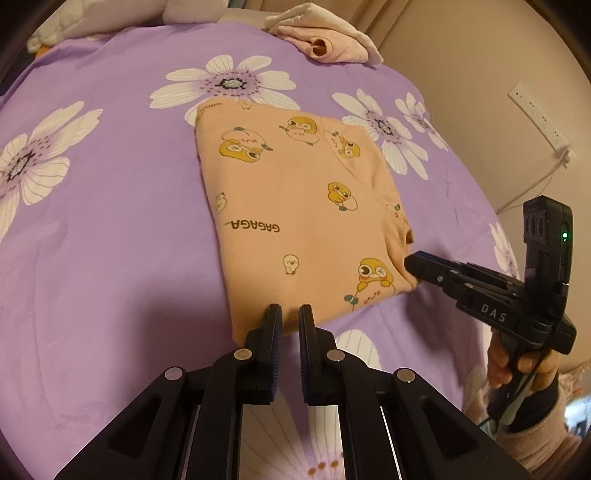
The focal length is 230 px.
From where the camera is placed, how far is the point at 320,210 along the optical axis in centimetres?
16.3

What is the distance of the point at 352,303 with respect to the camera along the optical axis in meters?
0.14

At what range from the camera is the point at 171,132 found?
19.3 cm

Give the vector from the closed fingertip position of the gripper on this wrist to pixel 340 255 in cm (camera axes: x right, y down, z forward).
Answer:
(3.2, -3.3, 2.3)

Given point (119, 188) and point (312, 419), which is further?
point (119, 188)

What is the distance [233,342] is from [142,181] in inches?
5.91

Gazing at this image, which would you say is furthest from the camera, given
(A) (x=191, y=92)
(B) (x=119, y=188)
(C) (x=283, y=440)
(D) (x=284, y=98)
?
(D) (x=284, y=98)

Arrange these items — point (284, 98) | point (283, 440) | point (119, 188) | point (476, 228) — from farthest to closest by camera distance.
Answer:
point (476, 228), point (284, 98), point (119, 188), point (283, 440)

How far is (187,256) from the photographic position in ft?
0.47

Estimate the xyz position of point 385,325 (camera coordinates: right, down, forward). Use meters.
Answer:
(0.075, 0.058, 0.169)

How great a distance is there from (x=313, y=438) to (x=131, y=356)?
0.12 meters

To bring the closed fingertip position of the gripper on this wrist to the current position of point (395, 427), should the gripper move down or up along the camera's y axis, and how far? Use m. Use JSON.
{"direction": "down", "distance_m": 0.019}

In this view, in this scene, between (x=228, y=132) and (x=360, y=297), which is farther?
(x=228, y=132)

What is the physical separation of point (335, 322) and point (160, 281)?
4.80 inches

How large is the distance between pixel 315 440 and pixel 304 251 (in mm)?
126

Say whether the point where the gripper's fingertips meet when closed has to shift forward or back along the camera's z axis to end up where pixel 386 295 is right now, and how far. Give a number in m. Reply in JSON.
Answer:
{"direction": "forward", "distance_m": 0.026}

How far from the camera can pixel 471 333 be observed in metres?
0.21

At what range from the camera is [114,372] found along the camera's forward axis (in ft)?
0.29

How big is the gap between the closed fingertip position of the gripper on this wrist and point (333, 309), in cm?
2.6

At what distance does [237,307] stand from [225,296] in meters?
0.02

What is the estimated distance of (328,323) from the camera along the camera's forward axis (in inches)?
6.00

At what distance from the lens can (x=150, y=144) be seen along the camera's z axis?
6.96 inches

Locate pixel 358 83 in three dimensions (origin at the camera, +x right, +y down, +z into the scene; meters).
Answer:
(0.152, -0.404, 0.413)

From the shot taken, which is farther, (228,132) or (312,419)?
(228,132)

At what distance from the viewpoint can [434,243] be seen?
0.25 m

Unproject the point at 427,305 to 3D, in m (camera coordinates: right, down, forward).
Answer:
(0.135, 0.052, 0.199)

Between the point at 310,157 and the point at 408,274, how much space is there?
0.14 m
